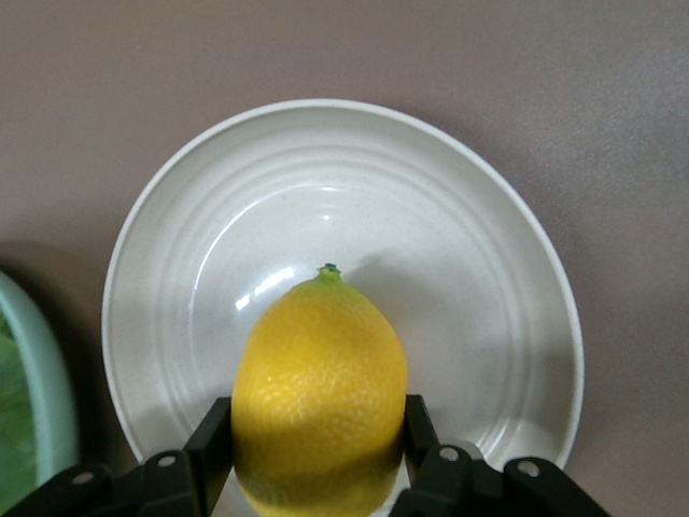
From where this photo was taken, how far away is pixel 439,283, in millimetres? 165 millimetres
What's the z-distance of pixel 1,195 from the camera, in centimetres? 23.5 centimetres
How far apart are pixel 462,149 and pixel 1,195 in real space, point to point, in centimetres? 25.4 centimetres
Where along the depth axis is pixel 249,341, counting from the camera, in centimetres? 14.3 centimetres
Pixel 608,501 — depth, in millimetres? 165 millimetres
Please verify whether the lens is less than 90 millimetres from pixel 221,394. no
